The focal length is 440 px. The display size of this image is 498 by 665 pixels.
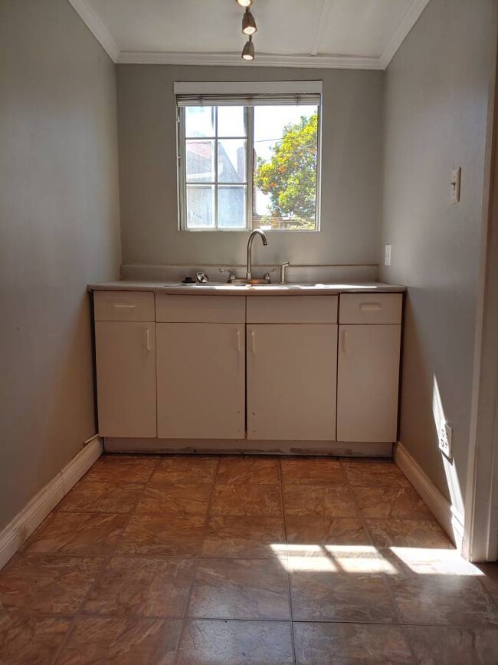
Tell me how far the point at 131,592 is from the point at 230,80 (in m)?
2.66

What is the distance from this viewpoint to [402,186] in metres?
2.21

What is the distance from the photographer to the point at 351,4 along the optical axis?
2.05 metres

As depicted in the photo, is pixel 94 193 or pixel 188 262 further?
pixel 188 262

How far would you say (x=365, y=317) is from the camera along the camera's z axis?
7.20 feet

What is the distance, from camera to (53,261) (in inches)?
71.6

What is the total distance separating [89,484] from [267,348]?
1057mm

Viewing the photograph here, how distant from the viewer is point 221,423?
7.48 ft

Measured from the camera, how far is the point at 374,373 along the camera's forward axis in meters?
2.22

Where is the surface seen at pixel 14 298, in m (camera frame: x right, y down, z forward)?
(-0.81, -0.12, 1.52)

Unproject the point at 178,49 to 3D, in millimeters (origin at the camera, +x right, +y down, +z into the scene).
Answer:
(-402, -1620, 2510)

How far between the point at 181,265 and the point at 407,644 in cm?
218

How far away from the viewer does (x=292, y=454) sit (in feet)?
7.70

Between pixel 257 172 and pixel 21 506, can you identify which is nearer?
pixel 21 506

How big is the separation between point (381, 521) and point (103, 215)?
204cm

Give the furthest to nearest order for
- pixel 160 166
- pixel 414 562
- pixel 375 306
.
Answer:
pixel 160 166 → pixel 375 306 → pixel 414 562

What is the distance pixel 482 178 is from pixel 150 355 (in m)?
1.63

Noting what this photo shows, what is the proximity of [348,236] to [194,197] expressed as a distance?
999 millimetres

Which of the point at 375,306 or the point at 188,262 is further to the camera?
the point at 188,262

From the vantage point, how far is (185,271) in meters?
2.72

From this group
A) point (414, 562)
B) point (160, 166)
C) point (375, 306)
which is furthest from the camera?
point (160, 166)

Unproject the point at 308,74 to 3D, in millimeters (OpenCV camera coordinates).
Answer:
(355, -1538, 2617)

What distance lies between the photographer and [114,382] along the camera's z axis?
227 centimetres
